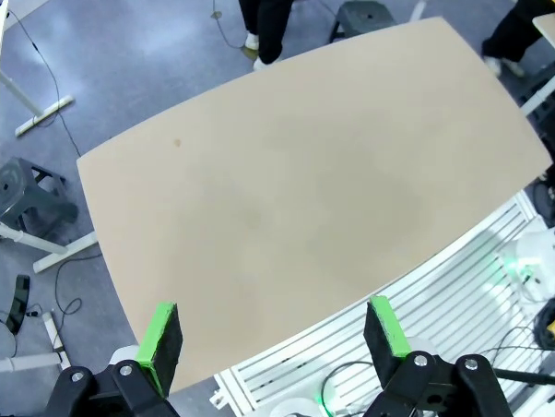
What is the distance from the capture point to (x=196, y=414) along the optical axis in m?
1.318

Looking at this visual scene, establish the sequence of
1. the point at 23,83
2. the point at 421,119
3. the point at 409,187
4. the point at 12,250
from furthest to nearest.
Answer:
the point at 23,83 → the point at 12,250 → the point at 421,119 → the point at 409,187

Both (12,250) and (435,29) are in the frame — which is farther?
(12,250)

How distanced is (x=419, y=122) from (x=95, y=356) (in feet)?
5.596

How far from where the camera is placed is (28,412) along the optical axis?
49.40 inches

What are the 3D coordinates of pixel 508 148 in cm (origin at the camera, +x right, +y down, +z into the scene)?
(63.9, -17.1, 76.3)

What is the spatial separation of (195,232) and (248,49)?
158.9cm

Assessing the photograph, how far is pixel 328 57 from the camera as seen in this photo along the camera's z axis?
831 millimetres

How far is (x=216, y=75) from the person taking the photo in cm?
187.2

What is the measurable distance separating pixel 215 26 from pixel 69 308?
1945 millimetres

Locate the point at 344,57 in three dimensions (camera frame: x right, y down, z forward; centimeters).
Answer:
(18.1, -40.8, 83.3)

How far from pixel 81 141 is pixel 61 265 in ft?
2.424

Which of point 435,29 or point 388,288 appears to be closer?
point 388,288

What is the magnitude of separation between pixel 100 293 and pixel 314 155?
1341 millimetres

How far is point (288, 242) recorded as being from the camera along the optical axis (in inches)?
26.94

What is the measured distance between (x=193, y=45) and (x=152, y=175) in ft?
5.201

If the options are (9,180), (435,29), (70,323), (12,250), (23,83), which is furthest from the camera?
(23,83)

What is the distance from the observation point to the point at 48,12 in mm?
2152

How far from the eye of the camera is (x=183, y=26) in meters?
2.007

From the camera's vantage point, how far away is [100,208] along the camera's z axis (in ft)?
2.309

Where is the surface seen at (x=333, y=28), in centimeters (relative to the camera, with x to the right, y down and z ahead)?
(31.7, -101.9, 169.1)

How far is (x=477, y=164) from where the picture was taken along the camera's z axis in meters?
0.744

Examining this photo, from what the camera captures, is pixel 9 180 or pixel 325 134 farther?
pixel 9 180
